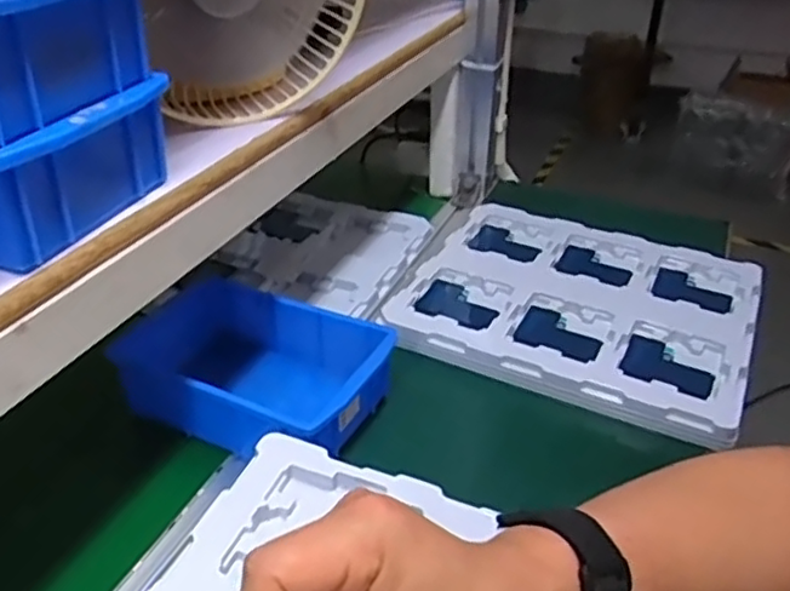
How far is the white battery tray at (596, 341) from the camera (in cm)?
72.6
